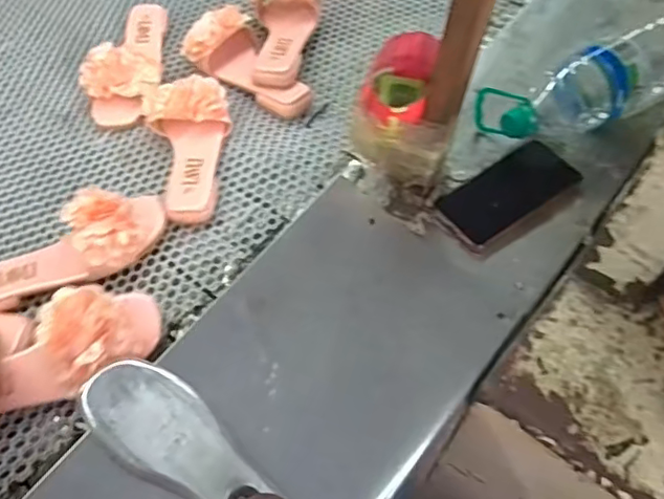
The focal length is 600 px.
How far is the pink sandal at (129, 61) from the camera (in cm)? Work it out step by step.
Edge pixels: (161, 6), (95, 124)
Real span across the line of sight ≈ 19.2 cm
Span in pixels = √((161 − 95)² + (124 − 6)²) = 135 px
Depth = focal length × real span / span in pixels = 600 × 19.2 / 135 = 85.3 cm
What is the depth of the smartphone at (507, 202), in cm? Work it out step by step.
Edge pixels: (450, 230), (561, 157)
Real span across the line of sight ≈ 15.2 cm
Span in pixels = √((561 − 450)² + (230 − 157)²) = 133 px
Depth = focal length × real span / span in pixels = 600 × 15.2 / 133 = 68.6 cm
